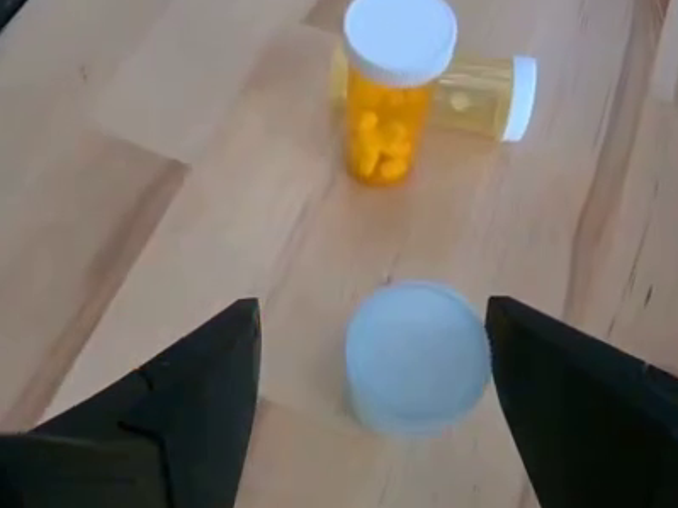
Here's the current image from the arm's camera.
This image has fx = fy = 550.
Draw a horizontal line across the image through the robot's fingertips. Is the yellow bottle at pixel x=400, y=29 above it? yes
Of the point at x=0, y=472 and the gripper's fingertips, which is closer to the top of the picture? the gripper's fingertips
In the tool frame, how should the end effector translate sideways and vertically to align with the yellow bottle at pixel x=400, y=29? right: 0.6 cm; up: 5.3 cm
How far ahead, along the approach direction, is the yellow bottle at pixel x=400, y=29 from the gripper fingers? ~3.8 cm
